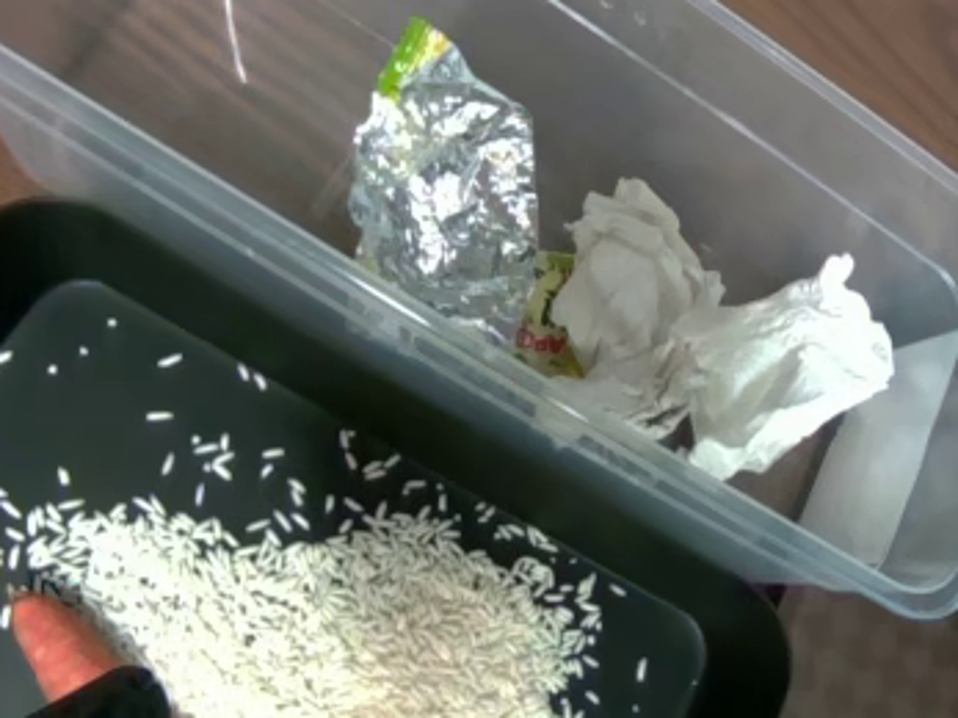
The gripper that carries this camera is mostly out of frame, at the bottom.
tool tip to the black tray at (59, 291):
244 millimeters
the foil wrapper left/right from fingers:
Left by 40 millimeters
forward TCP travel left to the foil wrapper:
221 millimeters
